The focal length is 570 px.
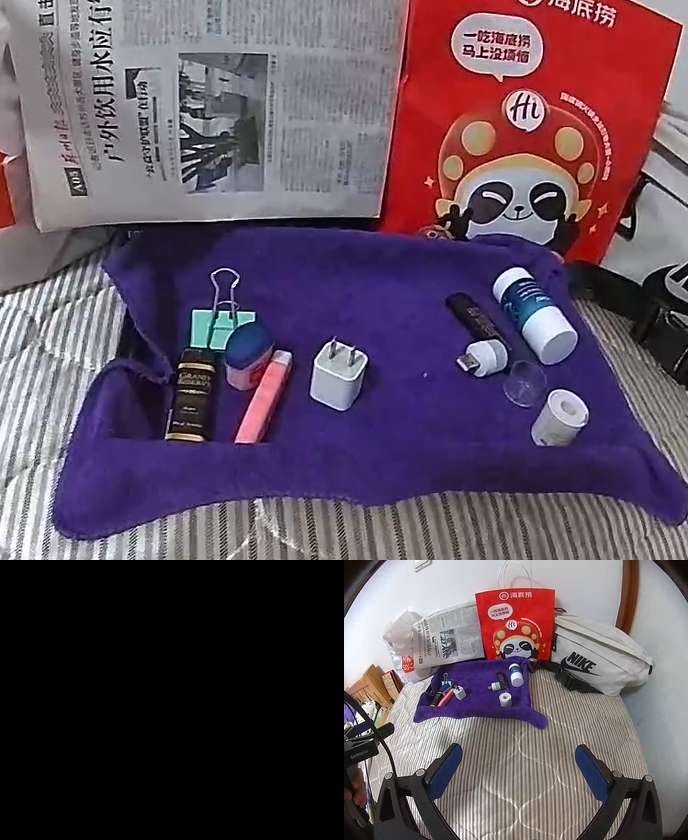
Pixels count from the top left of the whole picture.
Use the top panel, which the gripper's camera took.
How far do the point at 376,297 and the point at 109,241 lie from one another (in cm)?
22.9

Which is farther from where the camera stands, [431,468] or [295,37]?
[295,37]

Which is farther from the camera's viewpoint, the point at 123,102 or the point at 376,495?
the point at 123,102

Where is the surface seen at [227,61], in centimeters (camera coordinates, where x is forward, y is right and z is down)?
(37.0, -7.2, -15.6)

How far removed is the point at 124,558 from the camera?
241 millimetres

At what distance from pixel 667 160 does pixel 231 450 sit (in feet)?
1.470

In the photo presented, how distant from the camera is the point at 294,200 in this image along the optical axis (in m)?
0.426

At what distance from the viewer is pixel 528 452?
29.7 cm

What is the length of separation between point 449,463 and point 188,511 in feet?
0.469

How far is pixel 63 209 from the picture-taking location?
0.303 m

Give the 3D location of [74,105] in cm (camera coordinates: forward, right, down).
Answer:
(33.1, -16.6, -12.4)

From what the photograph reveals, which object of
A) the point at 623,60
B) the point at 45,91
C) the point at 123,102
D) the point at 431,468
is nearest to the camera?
the point at 431,468

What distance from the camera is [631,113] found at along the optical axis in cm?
42.7

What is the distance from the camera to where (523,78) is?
0.409 metres

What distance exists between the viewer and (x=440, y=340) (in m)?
0.409

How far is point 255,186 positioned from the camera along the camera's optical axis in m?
0.413

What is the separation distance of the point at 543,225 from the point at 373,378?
230 mm
